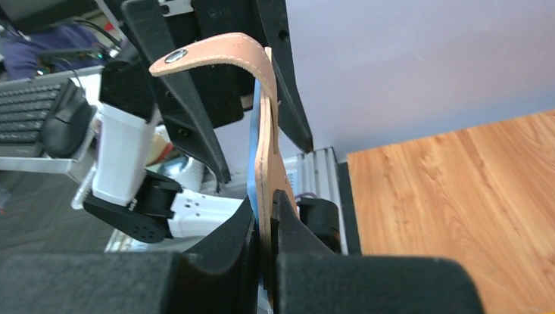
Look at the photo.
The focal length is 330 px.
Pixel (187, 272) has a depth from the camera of 3.8 centimeters.
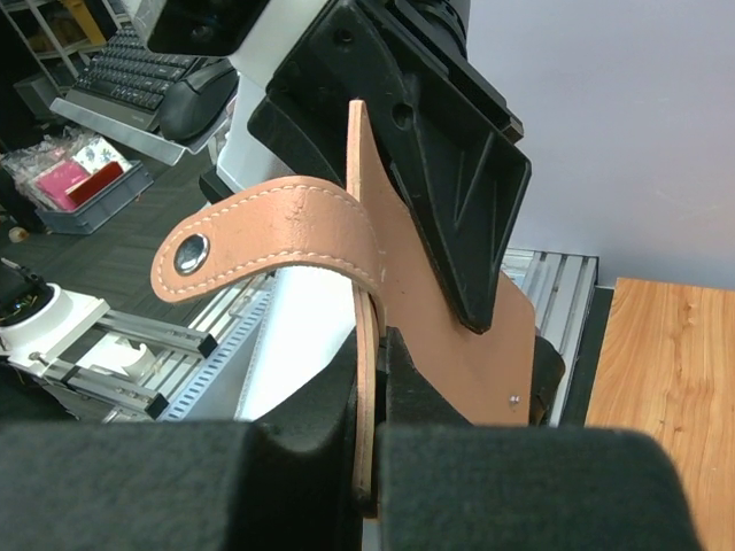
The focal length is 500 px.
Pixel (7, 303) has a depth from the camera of 80.4 centimeters.
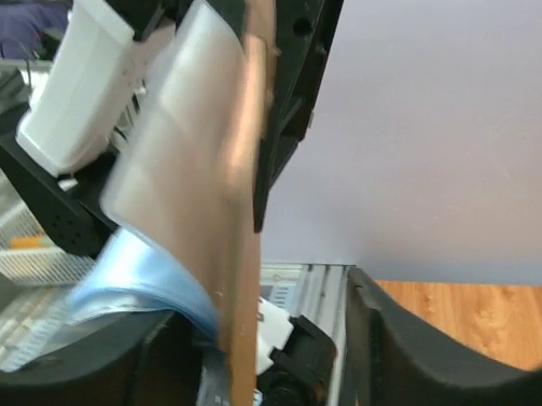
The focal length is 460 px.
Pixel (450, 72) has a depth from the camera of 59.0 centimeters.
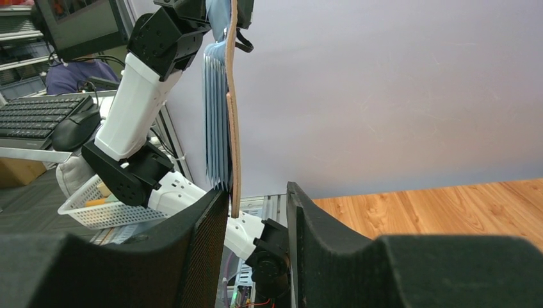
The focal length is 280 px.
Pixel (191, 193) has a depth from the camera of 45.4 centimeters.
